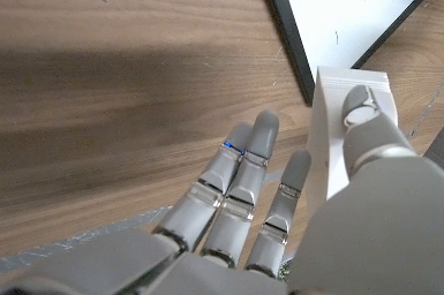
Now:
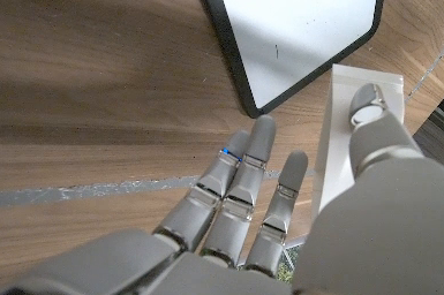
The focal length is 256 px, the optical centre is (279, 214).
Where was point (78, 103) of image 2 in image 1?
[179, 130]
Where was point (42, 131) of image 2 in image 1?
[155, 161]
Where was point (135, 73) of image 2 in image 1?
[219, 92]
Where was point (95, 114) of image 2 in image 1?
[190, 137]
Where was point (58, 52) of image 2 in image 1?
[164, 91]
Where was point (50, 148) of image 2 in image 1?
[160, 173]
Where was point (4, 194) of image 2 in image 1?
[131, 217]
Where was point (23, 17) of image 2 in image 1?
[141, 70]
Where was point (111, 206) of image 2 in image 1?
hidden
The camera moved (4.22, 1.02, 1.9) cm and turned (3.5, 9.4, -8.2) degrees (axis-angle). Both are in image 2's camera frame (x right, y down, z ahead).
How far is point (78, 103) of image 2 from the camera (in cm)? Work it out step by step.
In image 1: (179, 130)
Lens distortion: small, but non-square pixels can throw off triangulation
Depth by eye ≈ 21.3 cm
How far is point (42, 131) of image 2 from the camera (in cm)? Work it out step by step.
In image 1: (155, 161)
Lens distortion: small, but non-square pixels can throw off triangulation
Depth by eye ≈ 21.2 cm
